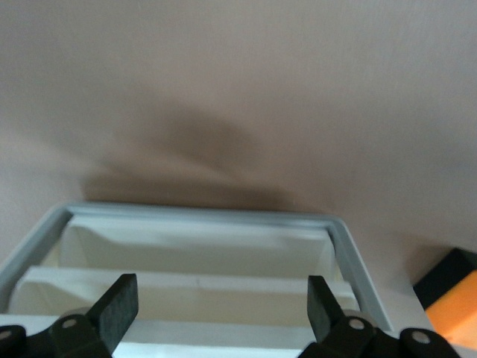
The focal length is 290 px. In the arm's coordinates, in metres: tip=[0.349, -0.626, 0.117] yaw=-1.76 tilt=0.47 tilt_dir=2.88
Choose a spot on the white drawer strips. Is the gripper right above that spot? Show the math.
White drawer strips: at (194, 288)
Spot straight below the gripper: (233, 176)
Offset right in the picture ≈ -0.027 m
Offset up in the picture ≈ -0.042 m
Picture right, in the arm's axes = (cos(yaw), sin(yaw)) = (cos(-1.76), sin(-1.76)) = (-0.188, -0.982)
Picture up, in the arm's axes = (-sin(yaw), cos(yaw)) = (0.982, -0.188)
Move = offset right × picture right + offset up × picture up = -0.027 × (-0.188, -0.982) + (-0.042) × (0.982, -0.188) = (-0.036, 0.034) m
New position = tip + move = (0.349, -0.626) + (-0.036, 0.034) = (0.313, -0.592) m
Length of the move = √((-0.036)² + 0.034²) = 0.050 m
Lined up (within 0.02 m)? 0.050 ≥ 0.02, so no
